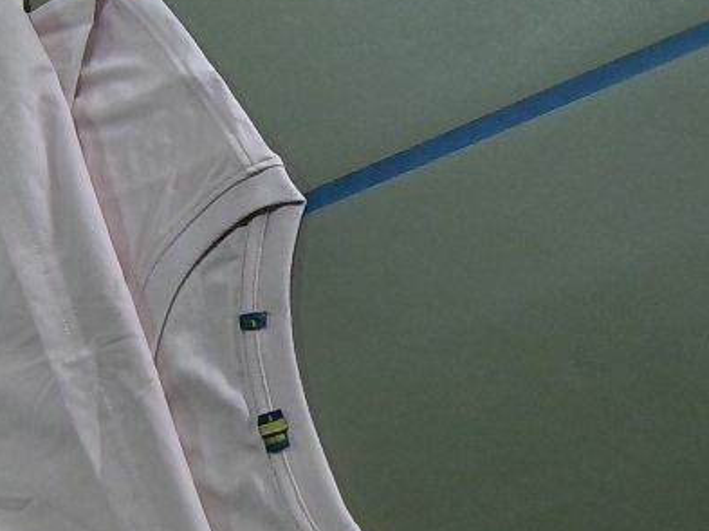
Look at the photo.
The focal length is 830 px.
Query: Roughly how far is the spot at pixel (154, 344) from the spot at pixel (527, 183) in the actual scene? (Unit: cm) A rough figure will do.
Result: 18 cm.
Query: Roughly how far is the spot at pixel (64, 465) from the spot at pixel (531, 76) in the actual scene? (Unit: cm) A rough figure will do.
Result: 28 cm.
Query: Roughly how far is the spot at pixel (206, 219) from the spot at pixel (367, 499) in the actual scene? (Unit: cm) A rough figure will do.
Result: 15 cm.
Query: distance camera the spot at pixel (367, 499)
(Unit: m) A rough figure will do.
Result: 0.35 m.
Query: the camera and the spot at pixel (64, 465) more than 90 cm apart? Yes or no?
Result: No.
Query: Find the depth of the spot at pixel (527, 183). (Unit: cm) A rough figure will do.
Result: 36 cm.
